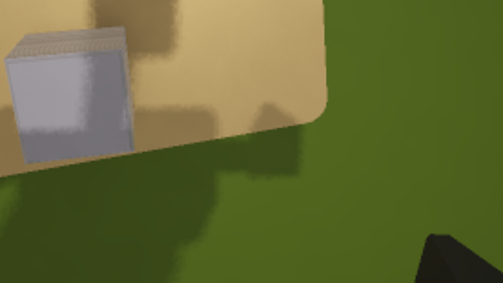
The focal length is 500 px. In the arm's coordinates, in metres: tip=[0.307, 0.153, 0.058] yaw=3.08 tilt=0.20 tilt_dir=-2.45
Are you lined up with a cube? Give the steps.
Cube: at (71, 94)
Where the gripper would land: (140, 69)
Gap right in the picture ≈ -0.023 m
Gap up in the picture ≈ 0.004 m
Picture right, in the arm's axes = (cos(yaw), sin(yaw)) = (cos(3.08), sin(3.08)) = (-0.998, 0.062)
Picture up, in the arm's axes = (-sin(yaw), cos(yaw)) = (-0.062, -0.998)
Move = gap right · picture right + gap up · picture up = -0.023 · (-0.998, 0.062) + 0.004 · (-0.062, -0.998) = (0.023, -0.005) m
Goal = tip + move = (0.307, 0.153) + (0.023, -0.005) = (0.330, 0.148) m
Distance to move = √(0.023² + (-0.005)²) = 0.024 m
Lined up (within 0.02 m)? 0.024 ≥ 0.02, so no
